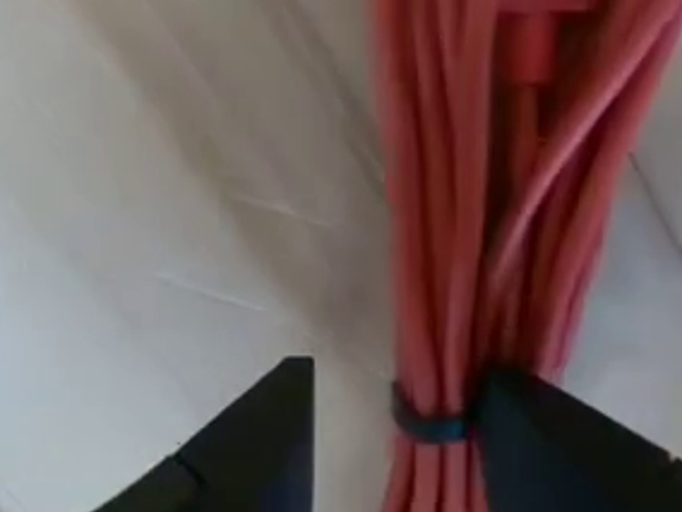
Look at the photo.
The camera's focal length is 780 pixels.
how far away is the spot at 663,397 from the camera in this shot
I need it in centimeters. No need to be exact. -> approximately 12 cm
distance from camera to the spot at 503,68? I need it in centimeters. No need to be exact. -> approximately 10 cm
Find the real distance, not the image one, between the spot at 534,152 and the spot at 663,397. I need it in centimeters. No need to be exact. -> approximately 5 cm
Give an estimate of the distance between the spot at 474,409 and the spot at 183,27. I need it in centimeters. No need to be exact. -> approximately 6 cm
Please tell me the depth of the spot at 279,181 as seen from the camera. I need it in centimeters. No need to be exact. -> approximately 11 cm
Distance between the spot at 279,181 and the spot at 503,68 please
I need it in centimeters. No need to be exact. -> approximately 3 cm
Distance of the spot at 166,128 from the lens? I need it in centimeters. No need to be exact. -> approximately 10 cm
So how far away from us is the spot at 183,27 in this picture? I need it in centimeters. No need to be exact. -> approximately 10 cm
